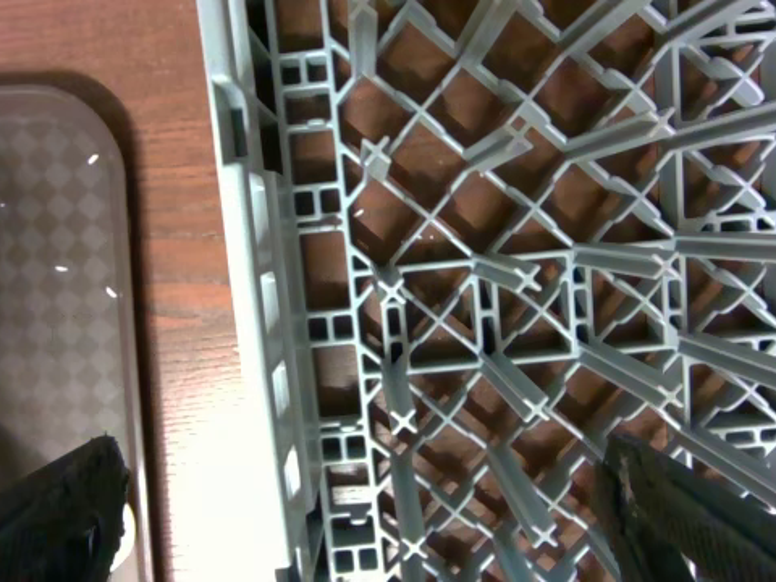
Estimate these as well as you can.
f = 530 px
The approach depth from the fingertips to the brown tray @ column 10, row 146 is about 9 inches.
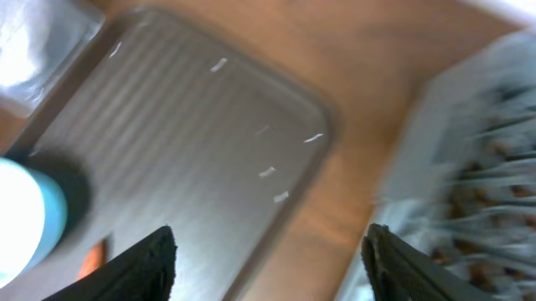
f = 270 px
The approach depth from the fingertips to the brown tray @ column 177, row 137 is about 8 inches.
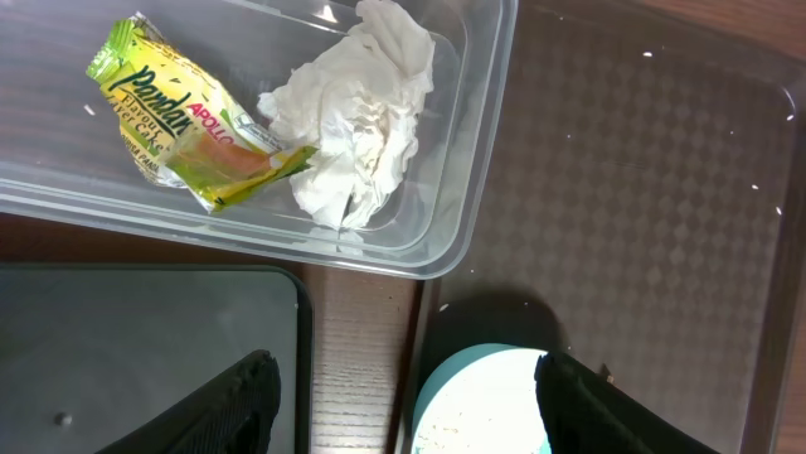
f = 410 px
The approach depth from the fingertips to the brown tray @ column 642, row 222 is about 8 inches.
